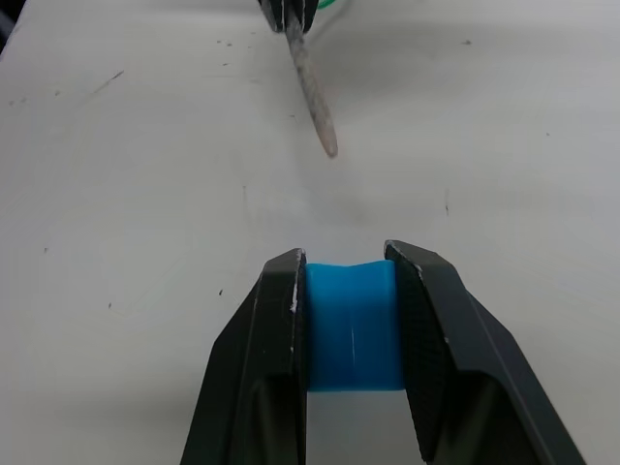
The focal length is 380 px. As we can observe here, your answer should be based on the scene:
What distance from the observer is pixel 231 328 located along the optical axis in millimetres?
69

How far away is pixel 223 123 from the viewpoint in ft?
0.442

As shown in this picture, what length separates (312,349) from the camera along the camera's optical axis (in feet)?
0.258

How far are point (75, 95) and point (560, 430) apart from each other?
170mm

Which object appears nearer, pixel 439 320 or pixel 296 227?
pixel 439 320

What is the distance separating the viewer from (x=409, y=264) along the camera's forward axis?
78 millimetres

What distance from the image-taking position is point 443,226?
122 millimetres

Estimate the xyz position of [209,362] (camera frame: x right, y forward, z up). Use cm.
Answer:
(-1.7, 6.4, -2.2)

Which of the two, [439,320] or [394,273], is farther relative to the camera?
[394,273]

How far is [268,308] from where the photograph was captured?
7.1 centimetres

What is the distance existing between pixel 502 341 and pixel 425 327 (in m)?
0.012

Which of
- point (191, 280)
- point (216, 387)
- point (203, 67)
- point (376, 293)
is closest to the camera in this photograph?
point (216, 387)

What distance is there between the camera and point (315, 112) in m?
0.137

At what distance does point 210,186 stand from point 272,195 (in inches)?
0.82

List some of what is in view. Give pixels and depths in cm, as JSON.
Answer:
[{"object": "light blue block", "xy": [351, 325], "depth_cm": 8.0}]

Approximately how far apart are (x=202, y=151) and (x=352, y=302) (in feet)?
0.260

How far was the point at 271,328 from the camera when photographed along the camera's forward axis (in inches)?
2.60

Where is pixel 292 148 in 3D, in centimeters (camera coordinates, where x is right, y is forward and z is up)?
(-0.6, 13.1, 2.8)
